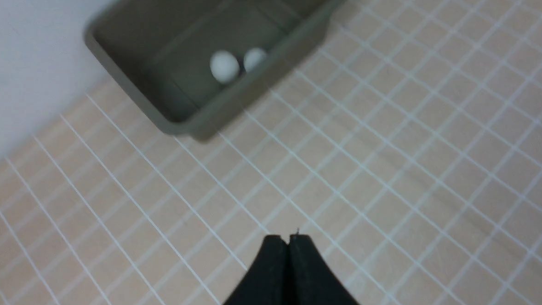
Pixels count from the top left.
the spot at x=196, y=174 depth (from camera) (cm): 55
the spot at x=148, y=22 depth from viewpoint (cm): 60
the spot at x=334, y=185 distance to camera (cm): 52
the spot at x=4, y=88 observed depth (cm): 55
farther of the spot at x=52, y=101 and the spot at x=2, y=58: spot at x=52, y=101
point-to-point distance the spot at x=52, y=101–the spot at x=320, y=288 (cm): 63
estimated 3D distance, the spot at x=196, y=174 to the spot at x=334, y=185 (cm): 18
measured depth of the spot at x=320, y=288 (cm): 9
